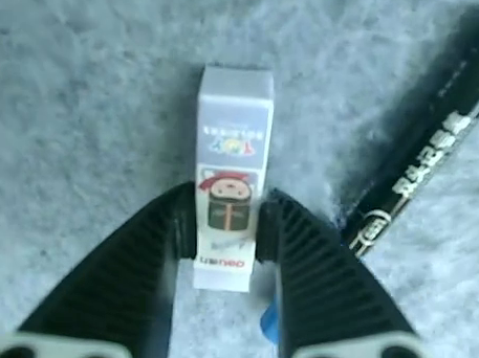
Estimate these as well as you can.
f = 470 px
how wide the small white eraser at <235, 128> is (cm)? Best guess: 1.6 cm.
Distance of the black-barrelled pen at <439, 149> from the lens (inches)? Around 4.2 in.
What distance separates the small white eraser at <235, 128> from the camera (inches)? 3.9 in.
